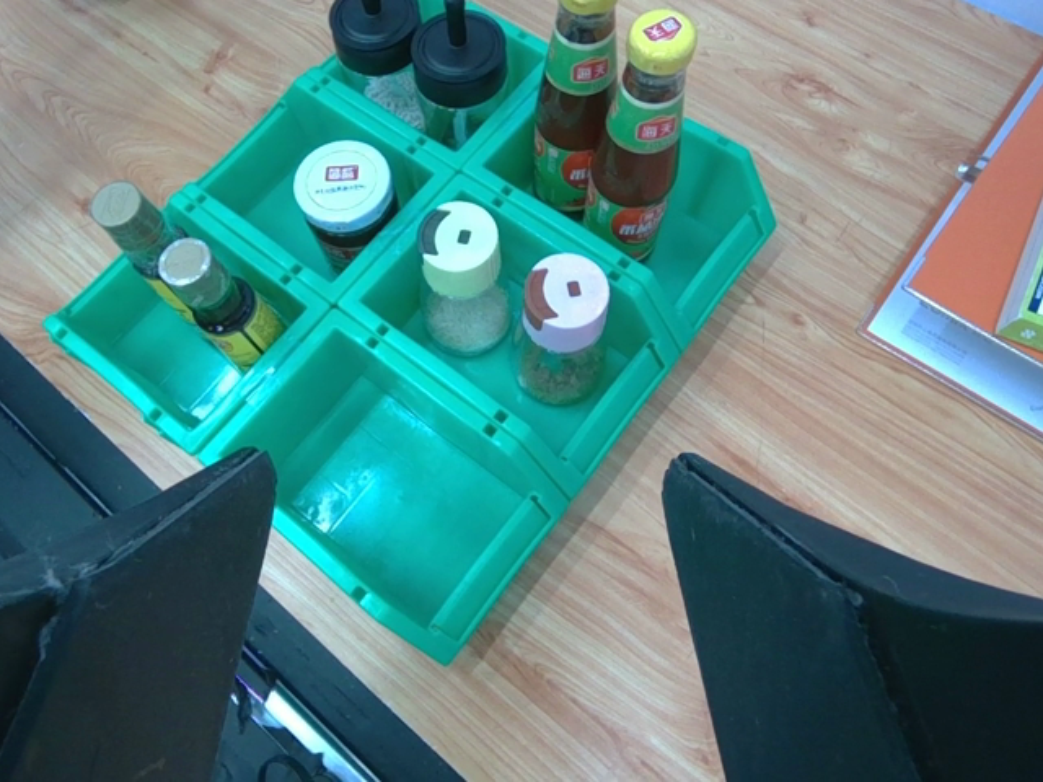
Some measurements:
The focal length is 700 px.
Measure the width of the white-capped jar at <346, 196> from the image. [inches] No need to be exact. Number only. 2
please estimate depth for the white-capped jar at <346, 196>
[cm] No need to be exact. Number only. 43
